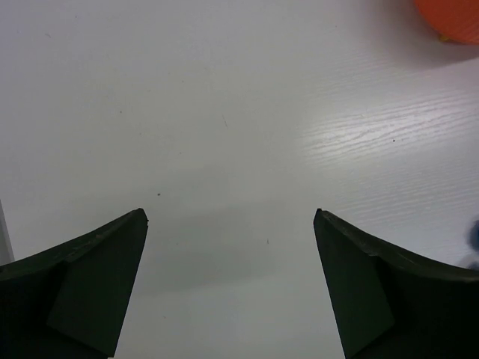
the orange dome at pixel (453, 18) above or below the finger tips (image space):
above
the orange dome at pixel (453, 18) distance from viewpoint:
23.8 cm
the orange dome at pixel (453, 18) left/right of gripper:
right
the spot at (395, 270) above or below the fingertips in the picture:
below
